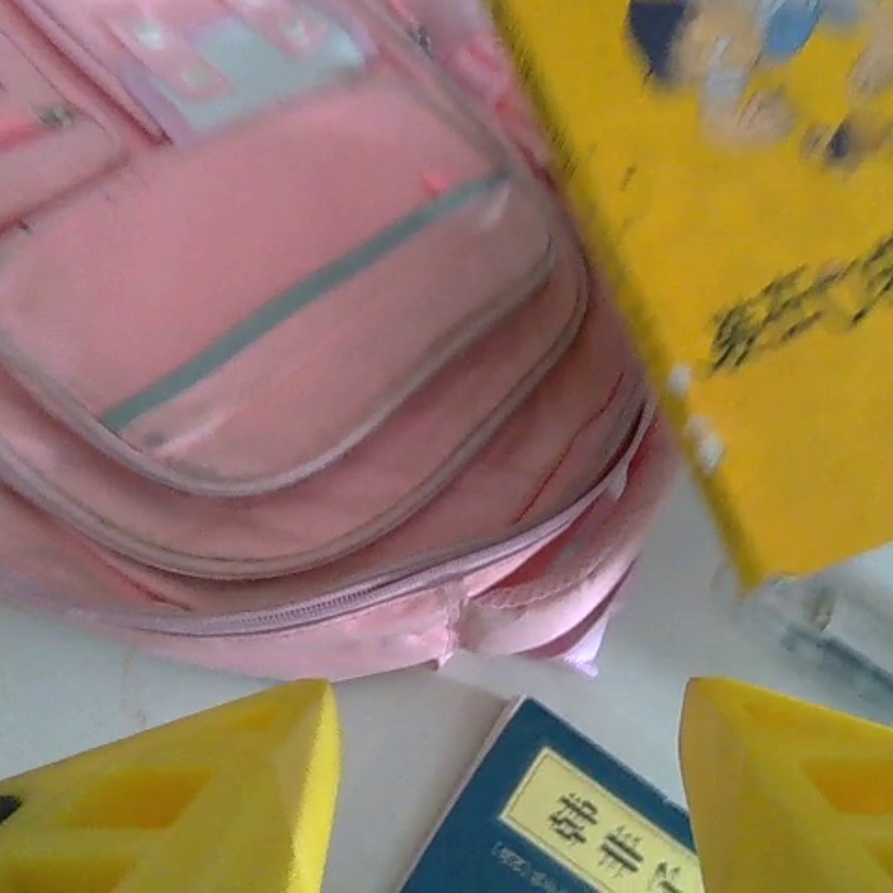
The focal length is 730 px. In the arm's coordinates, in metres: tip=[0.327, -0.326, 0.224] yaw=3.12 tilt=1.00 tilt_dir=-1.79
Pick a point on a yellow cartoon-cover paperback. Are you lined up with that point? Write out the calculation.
Yellow cartoon-cover paperback: at (828, 194)
Where the gripper would land if lowered vertically: (351, 796)
Gap right in the picture ~ 0.085 m
Gap up in the picture ~ 0.126 m
Picture right, in the arm's axes = (cos(yaw), sin(yaw)) = (cos(3.12), sin(3.12)) = (-1.000, 0.022)
Picture up, in the arm's axes = (-sin(yaw), cos(yaw)) = (-0.022, -1.000)
Move = gap right * picture right + gap up * picture up = 0.085 * (-1.000, 0.022) + 0.126 * (-0.022, -1.000) = (-0.088, -0.124) m
Goal = tip + move = (0.327, -0.326) + (-0.088, -0.124) = (0.239, -0.450) m
Length of the move = sqrt((-0.088)**2 + (-0.124)**2) = 0.152 m
Lined up (within 0.02 m)? 0.152 >= 0.02, so no
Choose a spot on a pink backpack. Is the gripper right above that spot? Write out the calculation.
Pink backpack: at (263, 335)
Where the gripper would land if lowered vertically: (351, 796)
Gap right in the picture ~ -0.052 m
Gap up in the picture ~ 0.145 m
Picture right, in the arm's axes = (cos(yaw), sin(yaw)) = (cos(3.12), sin(3.12)) = (-1.000, 0.022)
Picture up, in the arm's axes = (-sin(yaw), cos(yaw)) = (-0.022, -1.000)
Move = gap right * picture right + gap up * picture up = -0.052 * (-1.000, 0.022) + 0.145 * (-0.022, -1.000) = (0.049, -0.146) m
Goal = tip + move = (0.327, -0.326) + (0.049, -0.146) = (0.376, -0.472) m
Length of the move = sqrt(0.049**2 + (-0.146)**2) = 0.154 m
Lined up (within 0.02 m)? 0.154 >= 0.02, so no
